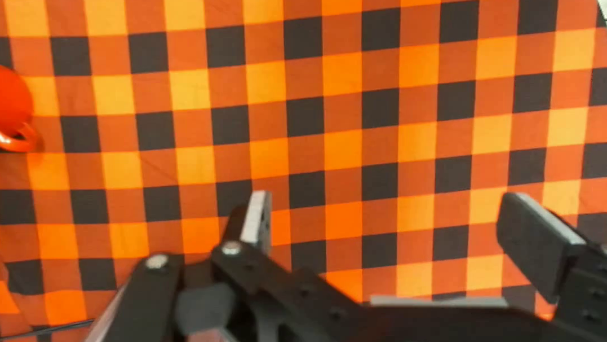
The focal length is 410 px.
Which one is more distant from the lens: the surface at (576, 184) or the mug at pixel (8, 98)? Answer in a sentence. It's the surface at (576, 184).
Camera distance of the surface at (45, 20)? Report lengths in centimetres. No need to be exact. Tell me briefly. Somewhere near 42 cm.
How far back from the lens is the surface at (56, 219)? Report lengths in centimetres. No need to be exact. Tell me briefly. Around 46 cm.
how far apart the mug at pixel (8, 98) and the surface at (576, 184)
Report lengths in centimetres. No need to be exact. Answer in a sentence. They're about 59 cm apart.
